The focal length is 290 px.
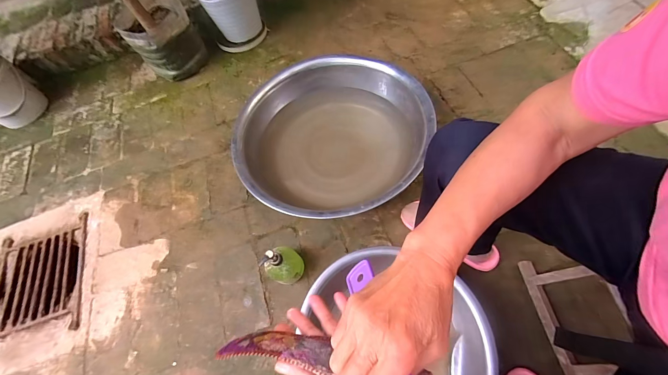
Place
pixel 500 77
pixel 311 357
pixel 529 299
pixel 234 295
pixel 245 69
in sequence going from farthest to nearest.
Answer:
pixel 245 69, pixel 500 77, pixel 234 295, pixel 529 299, pixel 311 357

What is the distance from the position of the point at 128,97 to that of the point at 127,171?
0.361 meters

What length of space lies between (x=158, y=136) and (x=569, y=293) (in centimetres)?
128.4

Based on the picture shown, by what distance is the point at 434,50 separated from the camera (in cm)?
103.1

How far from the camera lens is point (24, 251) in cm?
87.2

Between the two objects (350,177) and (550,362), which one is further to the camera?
(350,177)

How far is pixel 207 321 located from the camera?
0.736 m

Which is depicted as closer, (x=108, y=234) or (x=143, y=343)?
(x=143, y=343)

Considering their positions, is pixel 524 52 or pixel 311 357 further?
pixel 524 52

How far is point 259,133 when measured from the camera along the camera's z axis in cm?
88.3

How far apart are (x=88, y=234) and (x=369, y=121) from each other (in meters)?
0.929

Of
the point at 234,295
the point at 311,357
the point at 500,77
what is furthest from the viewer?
the point at 500,77

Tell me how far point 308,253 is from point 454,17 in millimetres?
1027

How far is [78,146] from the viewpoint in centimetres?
103.9

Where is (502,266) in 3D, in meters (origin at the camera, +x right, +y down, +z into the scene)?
(0.407, 0.192, 0.703)

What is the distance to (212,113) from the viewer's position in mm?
1053

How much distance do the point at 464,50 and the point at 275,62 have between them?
693 millimetres

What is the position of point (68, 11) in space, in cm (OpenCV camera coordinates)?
(-114.0, -75.7, 124.6)

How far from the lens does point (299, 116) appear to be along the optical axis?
92.7 cm

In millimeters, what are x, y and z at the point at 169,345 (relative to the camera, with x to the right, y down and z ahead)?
(-409, 392, 720)

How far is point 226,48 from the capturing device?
1.179 meters

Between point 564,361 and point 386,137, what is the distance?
0.658 metres

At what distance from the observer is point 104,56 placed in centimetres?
121.8
